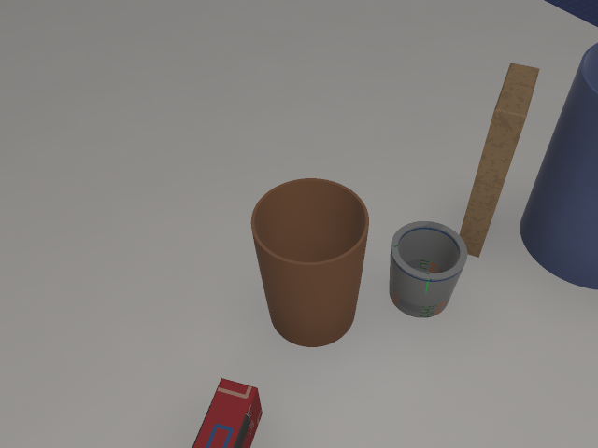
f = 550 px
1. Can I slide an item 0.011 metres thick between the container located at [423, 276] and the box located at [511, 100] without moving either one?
Yes.
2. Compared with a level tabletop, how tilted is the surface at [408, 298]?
Approximately 86 degrees.
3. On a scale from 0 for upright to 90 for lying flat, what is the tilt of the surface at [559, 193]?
Approximately 1 degree.
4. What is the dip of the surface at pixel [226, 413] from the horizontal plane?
Approximately 0 degrees.
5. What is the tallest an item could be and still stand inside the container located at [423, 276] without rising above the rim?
Approximately 0.036 metres.
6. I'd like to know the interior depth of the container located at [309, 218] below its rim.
Approximately 0.075 metres.
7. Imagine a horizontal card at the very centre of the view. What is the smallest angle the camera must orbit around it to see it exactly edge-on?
Approximately 48 degrees.
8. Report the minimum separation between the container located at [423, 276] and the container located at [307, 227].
Approximately 0.017 metres.
